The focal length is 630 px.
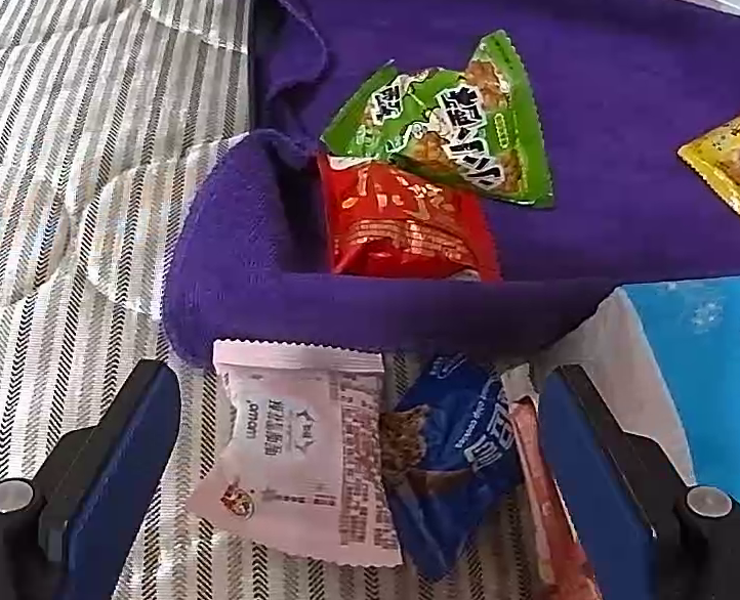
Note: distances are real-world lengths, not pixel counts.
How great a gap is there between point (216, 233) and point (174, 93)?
4.25 inches

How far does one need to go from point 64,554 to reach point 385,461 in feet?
0.407

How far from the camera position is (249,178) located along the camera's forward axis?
0.610ft

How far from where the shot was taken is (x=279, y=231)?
184 millimetres

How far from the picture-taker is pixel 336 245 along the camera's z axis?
195mm

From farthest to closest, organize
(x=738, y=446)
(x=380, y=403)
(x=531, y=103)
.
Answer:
(x=531, y=103) → (x=380, y=403) → (x=738, y=446)

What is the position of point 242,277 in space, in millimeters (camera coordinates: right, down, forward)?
(-36, -6, 175)

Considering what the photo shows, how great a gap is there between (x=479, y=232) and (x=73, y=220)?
149 millimetres

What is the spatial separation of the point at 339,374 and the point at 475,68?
114 mm

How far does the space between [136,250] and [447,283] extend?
4.30 inches

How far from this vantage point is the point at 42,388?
0.588 feet

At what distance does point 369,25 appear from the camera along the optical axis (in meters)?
0.295

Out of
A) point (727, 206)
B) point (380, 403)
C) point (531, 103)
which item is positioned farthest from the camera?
point (727, 206)

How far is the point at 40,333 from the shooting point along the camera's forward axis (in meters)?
0.188

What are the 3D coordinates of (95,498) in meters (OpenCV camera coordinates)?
(-0.037, 0.028, 0.078)

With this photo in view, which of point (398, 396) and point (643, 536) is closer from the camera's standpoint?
point (643, 536)

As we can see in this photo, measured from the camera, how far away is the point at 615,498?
0.266 feet

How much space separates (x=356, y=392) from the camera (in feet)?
0.615

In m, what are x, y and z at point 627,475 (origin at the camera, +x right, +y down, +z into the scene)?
(0.036, 0.026, 0.082)

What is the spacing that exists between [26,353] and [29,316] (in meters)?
0.014

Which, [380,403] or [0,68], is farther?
[0,68]

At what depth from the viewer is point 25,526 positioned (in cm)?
7.1

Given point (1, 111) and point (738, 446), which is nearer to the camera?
point (738, 446)
